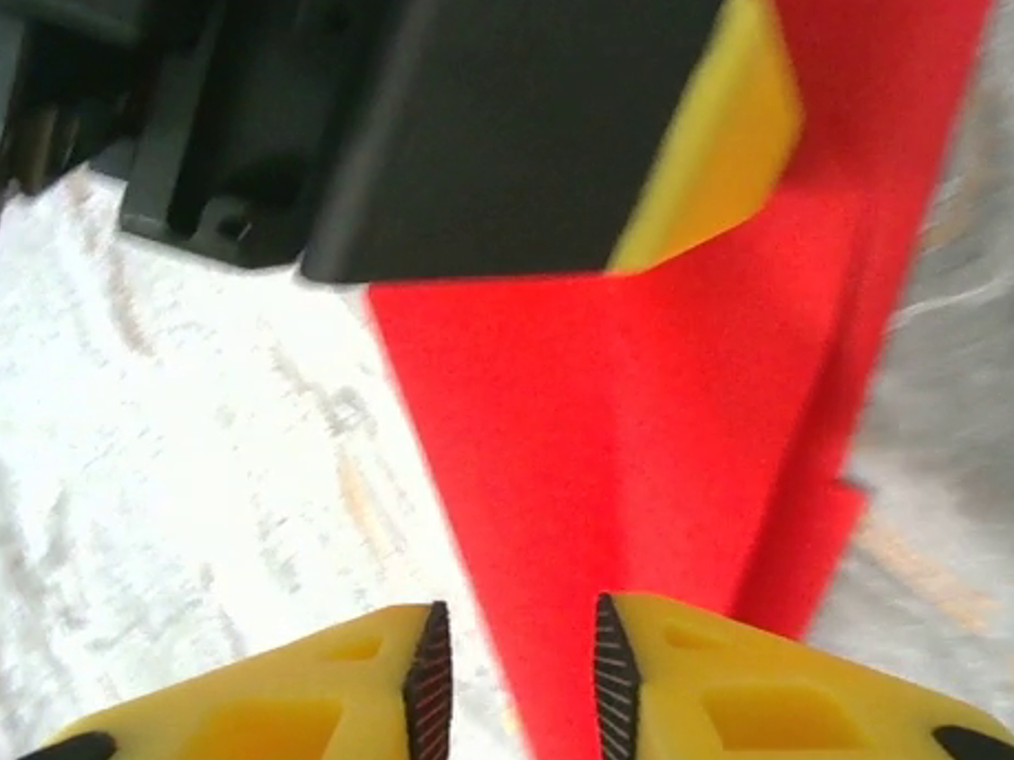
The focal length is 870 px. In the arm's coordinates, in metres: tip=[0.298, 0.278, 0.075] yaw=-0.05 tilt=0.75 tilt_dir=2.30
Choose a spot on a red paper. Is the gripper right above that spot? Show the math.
Red paper: at (639, 434)
Spot straight below the gripper: (723, 540)
Gap right in the image ≈ -0.016 m
Gap up in the image ≈ 0.017 m
Image right, in the arm's axes = (cos(yaw), sin(yaw)) = (cos(-0.05), sin(-0.05)) = (0.999, -0.050)
Image up, in the arm's axes = (-sin(yaw), cos(yaw)) = (0.050, 0.999)
Move = gap right × image right + gap up × image up = -0.016 × (0.999, -0.050) + 0.017 × (0.050, 0.999) = (-0.015, 0.018) m
Target = tip + move = (0.298, 0.278) + (-0.015, 0.018) = (0.283, 0.296) m
Length of the move = √((-0.015)² + 0.018²) = 0.023 m
Lined up (within 0.02 m)? 0.023 ≥ 0.02, so no
